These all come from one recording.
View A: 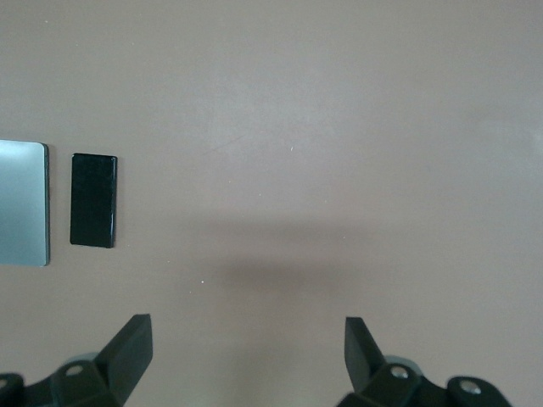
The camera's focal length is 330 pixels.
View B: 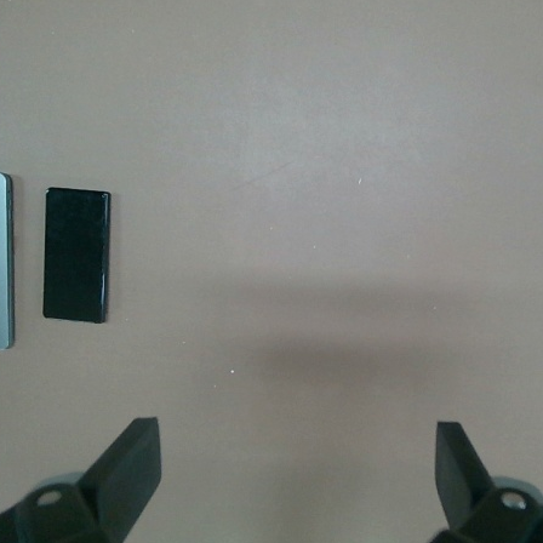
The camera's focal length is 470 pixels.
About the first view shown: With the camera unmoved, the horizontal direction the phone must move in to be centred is right.
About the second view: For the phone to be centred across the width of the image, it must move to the right.
